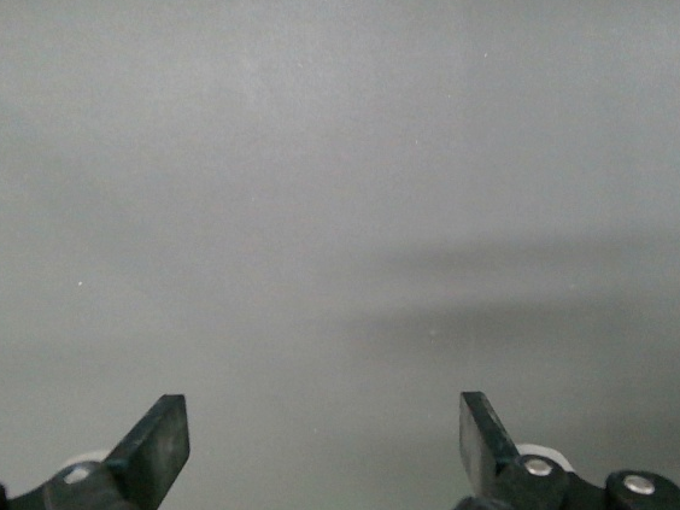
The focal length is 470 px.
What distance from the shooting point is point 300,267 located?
511mm

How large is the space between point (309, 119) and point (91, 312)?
33.1 cm

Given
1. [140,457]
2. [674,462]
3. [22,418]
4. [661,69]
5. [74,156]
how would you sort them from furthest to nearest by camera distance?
[22,418]
[674,462]
[74,156]
[661,69]
[140,457]

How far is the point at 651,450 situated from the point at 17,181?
0.777 metres

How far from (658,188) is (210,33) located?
481 mm

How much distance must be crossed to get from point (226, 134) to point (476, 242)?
0.937 feet

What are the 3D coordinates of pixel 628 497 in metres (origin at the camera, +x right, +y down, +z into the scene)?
(0.058, 0.049, 0.092)

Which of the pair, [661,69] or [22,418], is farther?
[22,418]

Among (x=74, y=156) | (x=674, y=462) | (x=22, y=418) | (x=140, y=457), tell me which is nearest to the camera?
(x=140, y=457)

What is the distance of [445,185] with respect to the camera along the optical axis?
0.480m

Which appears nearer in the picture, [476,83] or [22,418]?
[476,83]

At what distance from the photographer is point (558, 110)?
455 millimetres

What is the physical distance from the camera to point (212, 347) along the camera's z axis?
0.540 metres

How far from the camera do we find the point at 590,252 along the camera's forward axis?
0.486 metres

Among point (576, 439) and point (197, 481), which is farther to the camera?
point (197, 481)

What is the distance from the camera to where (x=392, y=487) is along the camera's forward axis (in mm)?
569

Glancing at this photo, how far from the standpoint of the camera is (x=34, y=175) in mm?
507

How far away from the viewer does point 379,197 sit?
0.487 metres

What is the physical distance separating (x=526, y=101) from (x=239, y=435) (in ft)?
1.613

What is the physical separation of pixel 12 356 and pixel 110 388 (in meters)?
0.120

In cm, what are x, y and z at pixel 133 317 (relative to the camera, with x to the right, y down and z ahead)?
(-23.5, 7.1, 53.8)

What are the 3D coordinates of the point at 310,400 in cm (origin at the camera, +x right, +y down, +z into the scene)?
(-3.4, 17.0, 54.8)

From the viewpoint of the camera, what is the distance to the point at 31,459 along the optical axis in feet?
1.942
